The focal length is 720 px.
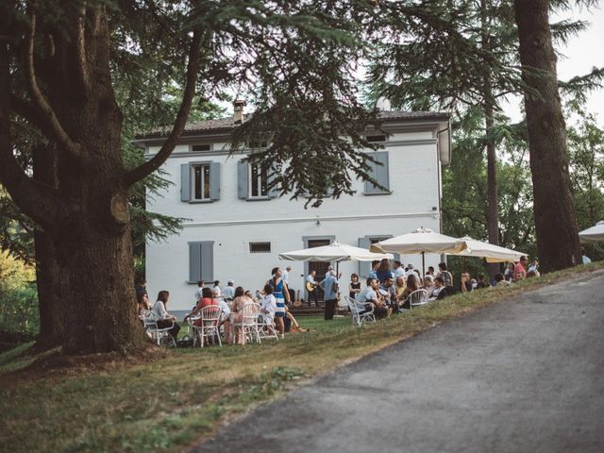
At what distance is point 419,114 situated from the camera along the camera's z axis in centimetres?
2647

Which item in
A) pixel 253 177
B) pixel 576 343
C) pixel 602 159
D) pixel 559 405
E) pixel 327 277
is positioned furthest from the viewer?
pixel 602 159

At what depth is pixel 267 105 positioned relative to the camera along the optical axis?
10.7 m

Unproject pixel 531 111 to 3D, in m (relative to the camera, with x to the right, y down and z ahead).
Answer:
(4.15, -2.07, 12.92)

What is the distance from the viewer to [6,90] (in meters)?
8.58

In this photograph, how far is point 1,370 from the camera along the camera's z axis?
497 inches

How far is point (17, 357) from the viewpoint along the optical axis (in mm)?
15695

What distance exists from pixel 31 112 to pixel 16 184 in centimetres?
107

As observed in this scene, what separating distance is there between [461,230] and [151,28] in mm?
31515

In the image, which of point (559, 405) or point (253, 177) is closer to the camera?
point (559, 405)

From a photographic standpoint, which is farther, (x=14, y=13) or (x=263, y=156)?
(x=263, y=156)

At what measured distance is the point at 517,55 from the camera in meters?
13.1

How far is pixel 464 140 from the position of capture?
26.8 meters

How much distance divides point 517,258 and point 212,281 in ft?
40.6

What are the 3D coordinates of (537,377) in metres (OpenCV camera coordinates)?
(2.01, 1.29, 6.11)

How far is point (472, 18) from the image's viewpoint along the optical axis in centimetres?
1022

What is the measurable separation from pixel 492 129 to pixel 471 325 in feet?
59.9

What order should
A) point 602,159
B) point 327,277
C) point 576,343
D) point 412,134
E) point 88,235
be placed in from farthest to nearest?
point 602,159, point 412,134, point 327,277, point 88,235, point 576,343

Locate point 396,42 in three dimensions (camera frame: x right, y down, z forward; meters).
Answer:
(1.40, -2.71, 10.58)

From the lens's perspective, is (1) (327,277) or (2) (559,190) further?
(1) (327,277)

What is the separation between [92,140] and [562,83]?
50.7 ft

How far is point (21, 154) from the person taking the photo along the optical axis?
15.0 meters

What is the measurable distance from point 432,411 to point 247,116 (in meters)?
6.67
